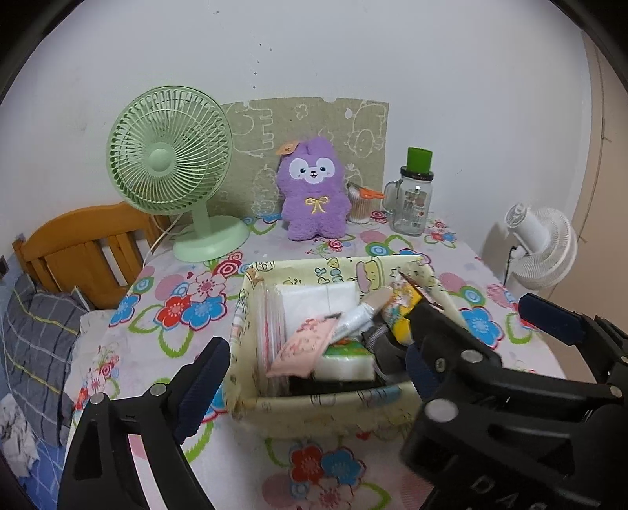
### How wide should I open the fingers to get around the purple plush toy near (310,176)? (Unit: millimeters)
122 mm.

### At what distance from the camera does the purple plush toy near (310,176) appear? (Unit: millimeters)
446 mm.

